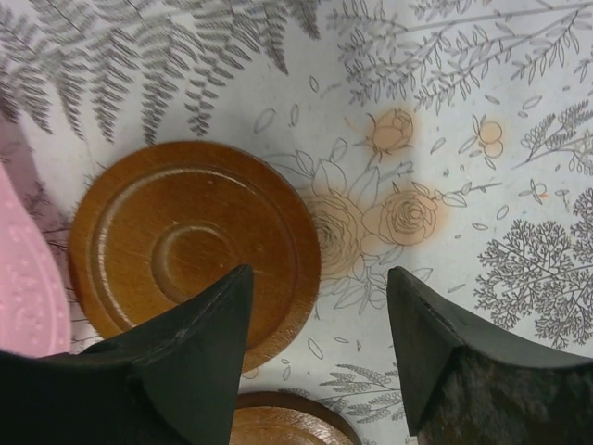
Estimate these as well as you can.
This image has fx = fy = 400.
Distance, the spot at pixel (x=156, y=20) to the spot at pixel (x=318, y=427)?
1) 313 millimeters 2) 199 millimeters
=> 2
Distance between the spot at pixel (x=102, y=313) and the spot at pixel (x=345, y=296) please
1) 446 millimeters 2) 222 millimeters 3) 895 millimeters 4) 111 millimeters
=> 4
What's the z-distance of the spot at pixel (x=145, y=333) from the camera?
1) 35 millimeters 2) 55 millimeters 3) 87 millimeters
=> 3
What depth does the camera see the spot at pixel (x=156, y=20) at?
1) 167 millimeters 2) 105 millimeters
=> 1
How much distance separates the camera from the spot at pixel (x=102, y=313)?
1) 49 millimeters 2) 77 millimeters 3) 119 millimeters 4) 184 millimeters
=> 4
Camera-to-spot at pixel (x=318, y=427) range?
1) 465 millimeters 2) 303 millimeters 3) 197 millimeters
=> 3
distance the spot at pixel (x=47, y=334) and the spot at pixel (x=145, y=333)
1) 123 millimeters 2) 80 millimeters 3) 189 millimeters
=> 1
